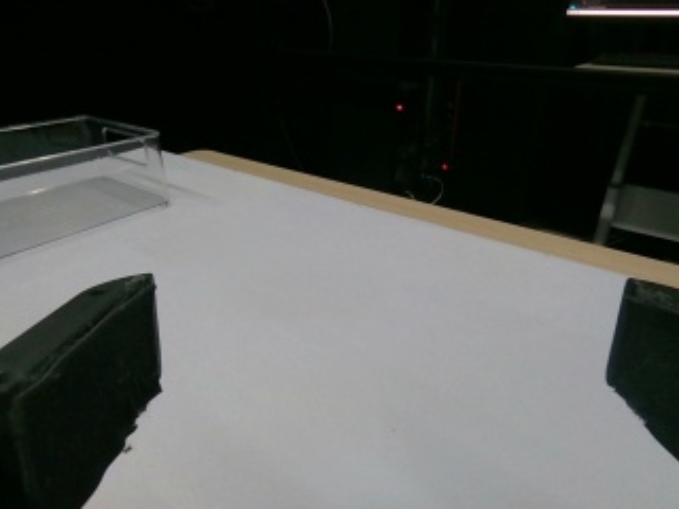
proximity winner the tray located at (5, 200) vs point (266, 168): The tray located at (5, 200)
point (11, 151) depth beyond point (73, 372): 421 mm
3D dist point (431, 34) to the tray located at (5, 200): 1427 mm
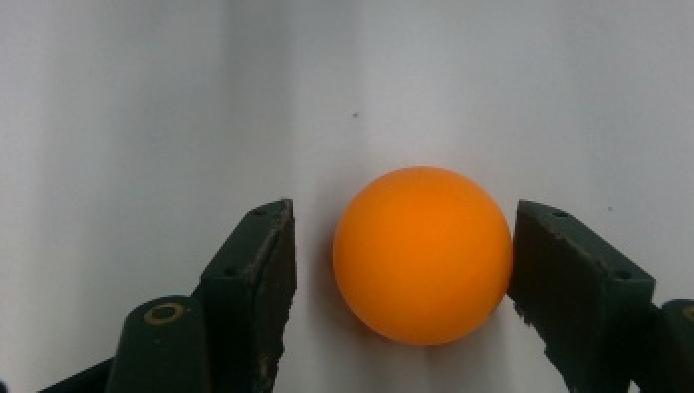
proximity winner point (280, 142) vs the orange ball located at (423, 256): The orange ball located at (423, 256)
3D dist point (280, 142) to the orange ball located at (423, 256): 61 mm
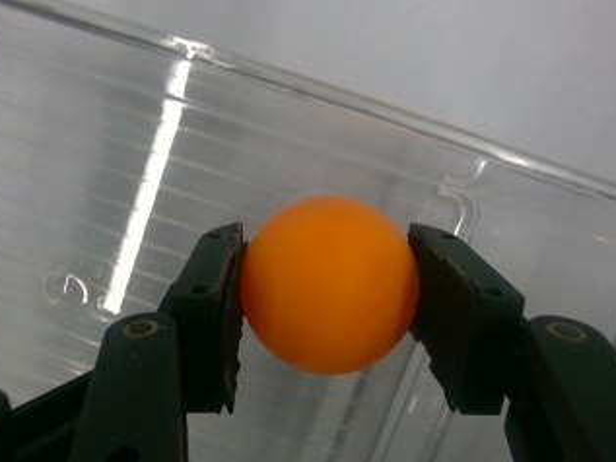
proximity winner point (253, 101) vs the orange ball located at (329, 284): The orange ball located at (329, 284)
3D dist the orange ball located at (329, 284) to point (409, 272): 19 mm
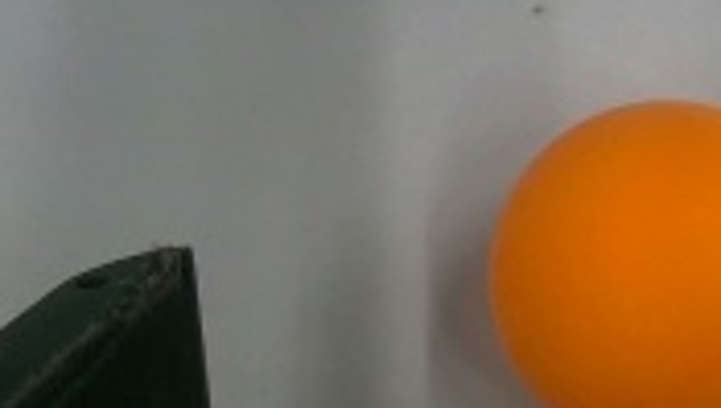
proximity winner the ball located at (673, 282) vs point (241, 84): The ball located at (673, 282)
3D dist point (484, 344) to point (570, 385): 27 mm
